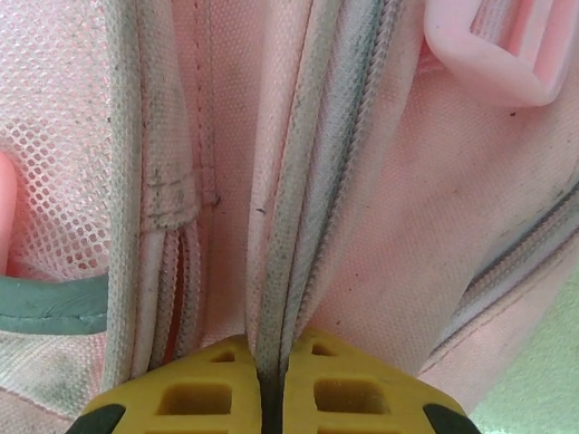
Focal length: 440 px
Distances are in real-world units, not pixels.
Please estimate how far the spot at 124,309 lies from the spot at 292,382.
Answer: 3.1cm
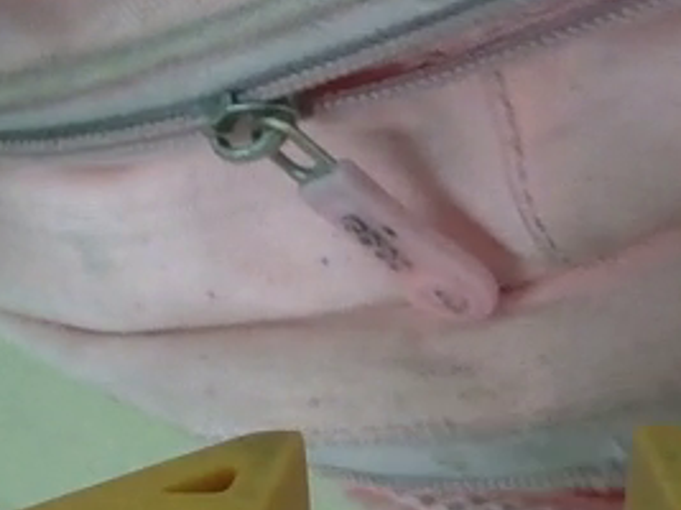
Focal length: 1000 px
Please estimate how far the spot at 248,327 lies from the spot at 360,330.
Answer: 1.9cm
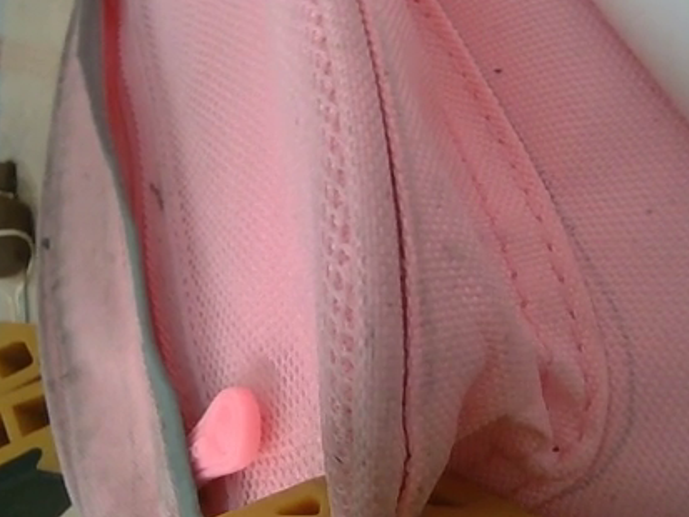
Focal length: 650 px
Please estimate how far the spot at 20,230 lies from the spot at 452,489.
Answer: 56.0cm
